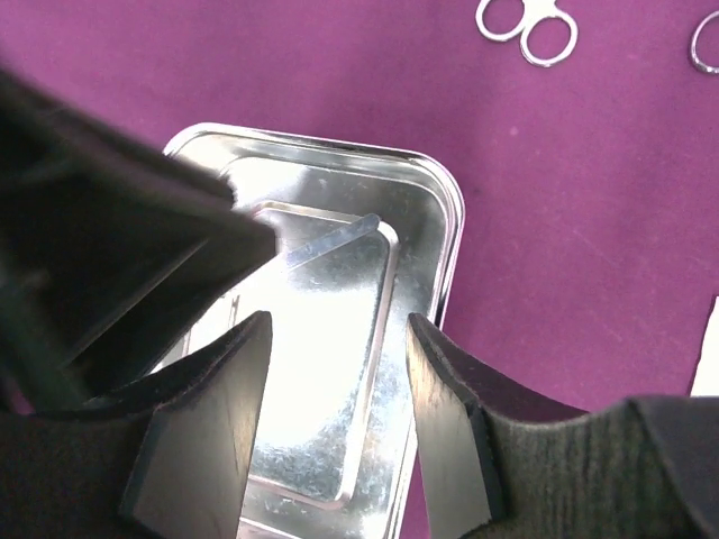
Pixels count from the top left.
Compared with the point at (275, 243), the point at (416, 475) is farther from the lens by 4in.
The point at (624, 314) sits 9in from the camera.
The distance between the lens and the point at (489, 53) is 9in.
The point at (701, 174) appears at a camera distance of 8in.
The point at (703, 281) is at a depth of 8in.
